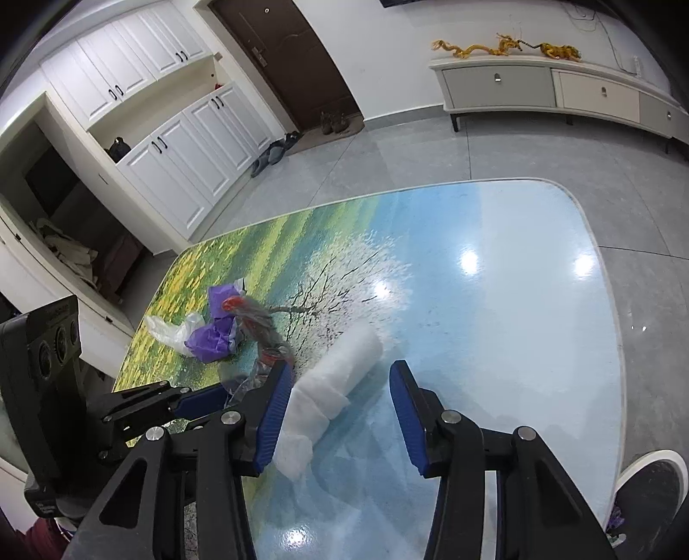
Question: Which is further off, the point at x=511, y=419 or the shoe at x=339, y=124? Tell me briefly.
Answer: Farther: the shoe at x=339, y=124

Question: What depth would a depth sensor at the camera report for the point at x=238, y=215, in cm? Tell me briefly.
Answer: Roughly 172.3 centimeters.

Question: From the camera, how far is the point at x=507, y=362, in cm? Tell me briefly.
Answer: 11.2 centimeters.

